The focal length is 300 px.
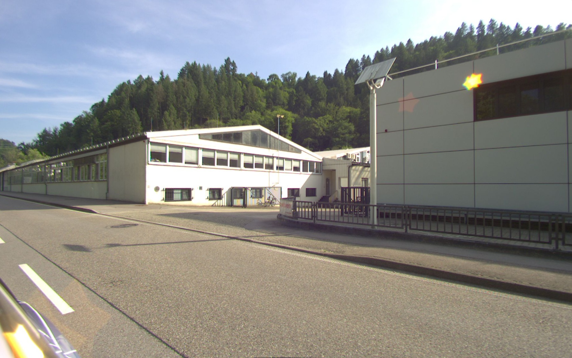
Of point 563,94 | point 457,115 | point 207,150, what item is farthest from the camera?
point 207,150

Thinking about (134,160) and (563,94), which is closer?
(563,94)

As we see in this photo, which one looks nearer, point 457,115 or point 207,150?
point 457,115

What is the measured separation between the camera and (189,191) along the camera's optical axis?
2100 cm

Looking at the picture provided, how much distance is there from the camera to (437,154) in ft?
45.5

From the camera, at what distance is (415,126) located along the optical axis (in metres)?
14.5

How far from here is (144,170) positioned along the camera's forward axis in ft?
61.4

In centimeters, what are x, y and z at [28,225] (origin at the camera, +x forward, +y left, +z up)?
(1053, 895, -164)

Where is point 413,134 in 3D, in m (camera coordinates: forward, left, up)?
(14.61, -6.48, 2.09)

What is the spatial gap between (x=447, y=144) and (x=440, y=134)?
555 millimetres

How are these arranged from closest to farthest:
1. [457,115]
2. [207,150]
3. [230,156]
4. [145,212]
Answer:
[457,115], [145,212], [207,150], [230,156]

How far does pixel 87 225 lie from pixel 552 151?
17.3m

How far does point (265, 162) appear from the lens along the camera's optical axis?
26740 mm

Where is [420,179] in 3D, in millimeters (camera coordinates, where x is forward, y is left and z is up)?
(14365, -6695, -72)

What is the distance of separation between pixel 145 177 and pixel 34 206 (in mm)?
8714

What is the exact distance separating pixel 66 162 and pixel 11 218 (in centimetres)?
2125

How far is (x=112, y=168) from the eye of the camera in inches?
877

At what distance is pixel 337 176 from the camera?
32205 millimetres

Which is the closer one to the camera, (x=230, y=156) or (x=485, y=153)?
(x=485, y=153)

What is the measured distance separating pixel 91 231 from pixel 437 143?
14274mm

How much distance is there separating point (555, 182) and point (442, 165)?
3909 millimetres

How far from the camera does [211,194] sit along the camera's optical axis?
2238 centimetres

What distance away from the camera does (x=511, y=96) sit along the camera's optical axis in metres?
12.3
